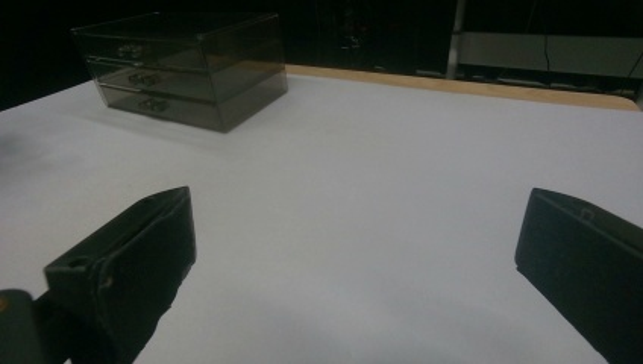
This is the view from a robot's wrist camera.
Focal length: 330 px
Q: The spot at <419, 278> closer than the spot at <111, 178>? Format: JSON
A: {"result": true}
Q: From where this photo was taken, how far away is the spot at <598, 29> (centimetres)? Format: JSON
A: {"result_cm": 151.4}
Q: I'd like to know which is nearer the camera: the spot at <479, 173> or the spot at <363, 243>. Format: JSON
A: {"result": "spot at <363, 243>"}
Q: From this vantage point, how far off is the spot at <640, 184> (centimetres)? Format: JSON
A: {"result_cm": 25.0}
